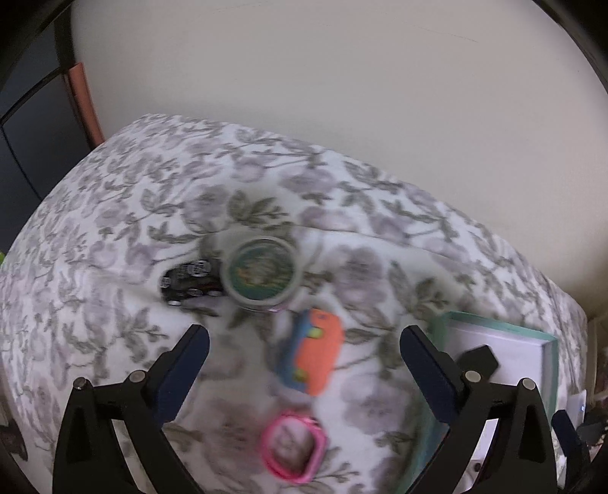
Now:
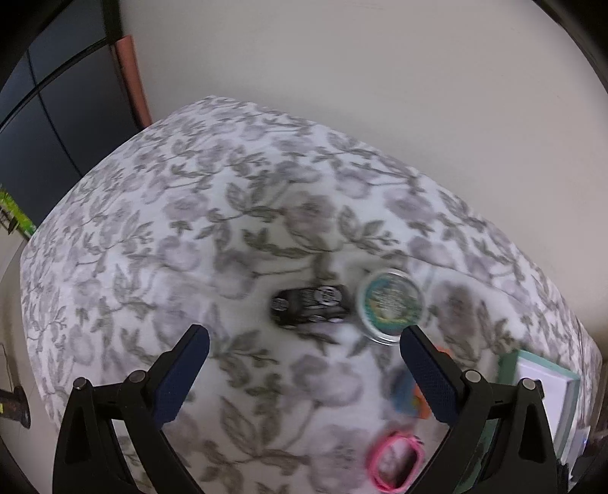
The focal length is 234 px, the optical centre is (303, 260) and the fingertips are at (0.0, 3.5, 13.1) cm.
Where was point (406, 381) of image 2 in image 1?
[292, 353]
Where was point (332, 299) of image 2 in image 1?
[202, 271]
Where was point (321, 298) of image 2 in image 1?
[193, 271]
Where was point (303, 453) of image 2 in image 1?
[194, 428]
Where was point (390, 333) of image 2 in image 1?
[257, 298]
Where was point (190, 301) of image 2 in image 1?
[104, 290]
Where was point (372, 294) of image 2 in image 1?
[242, 263]
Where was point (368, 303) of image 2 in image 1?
[235, 271]
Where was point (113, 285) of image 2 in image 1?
[58, 289]
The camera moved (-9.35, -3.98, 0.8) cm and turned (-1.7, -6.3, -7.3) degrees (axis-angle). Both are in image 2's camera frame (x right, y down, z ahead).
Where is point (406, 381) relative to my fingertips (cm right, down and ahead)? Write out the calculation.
In image 1: (292, 353)
Lens distortion: too large to triangulate
Estimated depth ≈ 17.3 cm
Right of the camera ≈ 9.1 cm
Down from the camera ≈ 10.7 cm
From the fingertips = (right, down, depth) - fingertips = (9.1, 10.7, 17.3) - (0.0, 3.5, 13.1) = (9.1, 7.2, 4.2) cm
Would the fingertips close on that exact spot? no
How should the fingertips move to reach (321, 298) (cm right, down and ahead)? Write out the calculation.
In image 1: (193, 271)
Lens distortion: too large to triangulate
Estimated depth ≈ 19.8 cm
Right of the camera = (x - centre x) · depth / focal length = (321 - 303) · 19.8 / 234 = 1.5 cm
Down from the camera = (y - centre y) · depth / focal length = (298 - 260) · 19.8 / 234 = 3.2 cm
From the fingertips = (right, down, depth) - fingertips = (1.5, 3.2, 19.8) - (0.0, 3.5, 13.1) = (1.5, -0.3, 6.7) cm
Would the fingertips close on that exact spot? no
